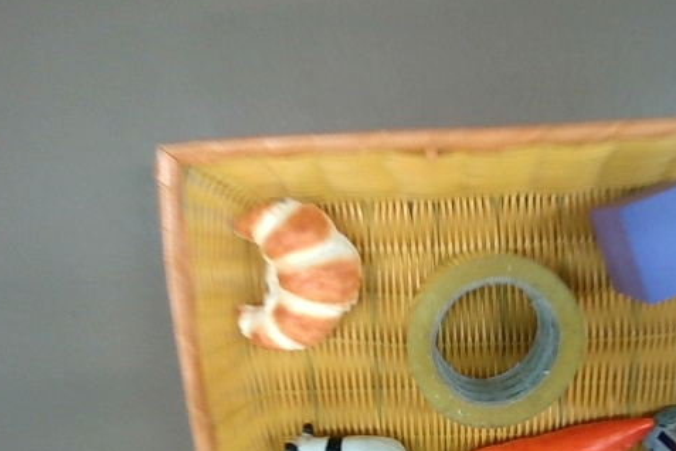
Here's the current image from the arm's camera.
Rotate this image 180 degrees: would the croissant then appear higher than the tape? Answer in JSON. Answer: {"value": "no"}
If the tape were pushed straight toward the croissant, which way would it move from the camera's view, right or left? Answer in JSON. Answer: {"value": "left"}
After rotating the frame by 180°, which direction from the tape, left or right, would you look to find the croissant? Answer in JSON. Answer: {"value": "right"}
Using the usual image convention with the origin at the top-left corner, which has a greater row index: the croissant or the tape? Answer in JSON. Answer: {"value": "the tape"}
